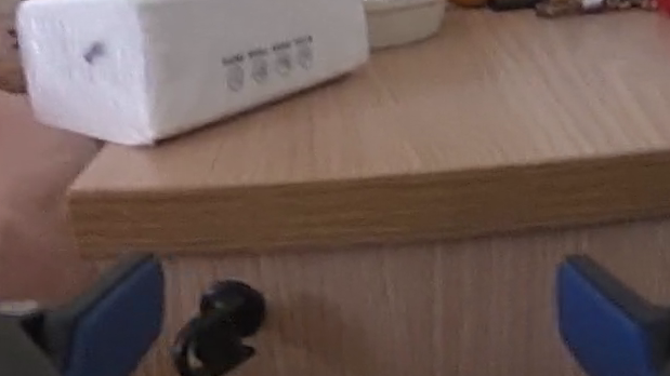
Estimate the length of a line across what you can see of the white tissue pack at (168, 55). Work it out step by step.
Actual size: about 16.1 cm
Endpoints: (25, 79), (367, 23)
Size in the image = sqrt((367 - 25)^2 + (79 - 23)^2) = 347 px
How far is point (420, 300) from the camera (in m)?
0.274
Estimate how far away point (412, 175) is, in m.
0.254
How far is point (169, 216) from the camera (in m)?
0.254
